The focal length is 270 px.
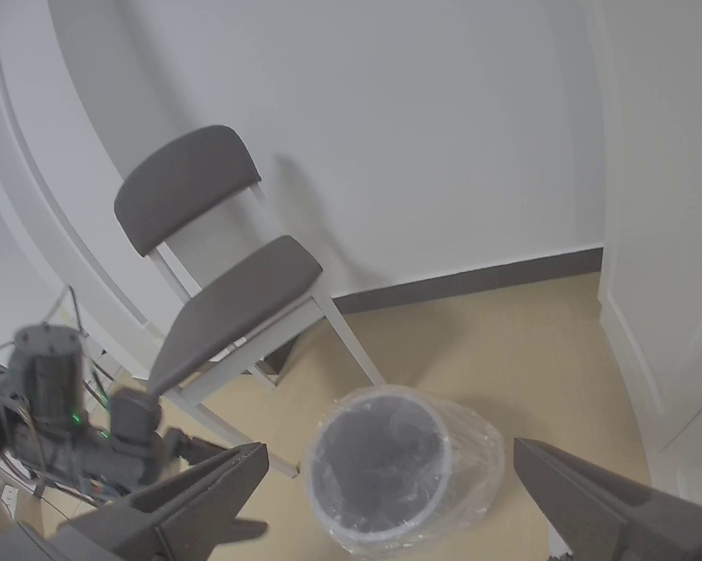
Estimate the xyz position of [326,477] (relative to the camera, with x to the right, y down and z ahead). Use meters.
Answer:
(-0.045, 0.297, 0.349)

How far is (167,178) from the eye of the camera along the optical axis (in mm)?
610

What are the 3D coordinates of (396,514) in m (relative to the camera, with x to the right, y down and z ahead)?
(0.050, 0.294, 0.263)

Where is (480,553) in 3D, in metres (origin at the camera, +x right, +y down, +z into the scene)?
(0.217, 0.481, 0.298)

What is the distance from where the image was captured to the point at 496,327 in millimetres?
696

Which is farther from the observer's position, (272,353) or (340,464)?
(272,353)

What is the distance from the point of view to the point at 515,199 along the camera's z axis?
0.640m

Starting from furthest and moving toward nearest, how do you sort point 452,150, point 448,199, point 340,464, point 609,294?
point 448,199, point 452,150, point 609,294, point 340,464

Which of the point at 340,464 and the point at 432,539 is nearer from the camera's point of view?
the point at 432,539

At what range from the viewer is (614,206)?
35.5 centimetres

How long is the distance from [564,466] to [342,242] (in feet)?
2.857

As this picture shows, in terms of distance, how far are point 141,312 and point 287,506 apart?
1068 millimetres

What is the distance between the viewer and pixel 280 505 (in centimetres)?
54.8

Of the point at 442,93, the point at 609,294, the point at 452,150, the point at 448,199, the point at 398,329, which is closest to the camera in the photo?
the point at 609,294

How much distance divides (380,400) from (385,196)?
0.559 metres

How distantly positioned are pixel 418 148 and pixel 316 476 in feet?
2.428

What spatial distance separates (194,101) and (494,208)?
967mm

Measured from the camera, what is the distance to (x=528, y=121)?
519 mm

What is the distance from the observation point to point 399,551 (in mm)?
229

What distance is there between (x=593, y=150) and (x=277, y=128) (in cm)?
84.4

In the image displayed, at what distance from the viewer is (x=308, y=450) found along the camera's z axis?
38.4cm

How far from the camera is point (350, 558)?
386mm

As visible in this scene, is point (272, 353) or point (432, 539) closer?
point (432, 539)
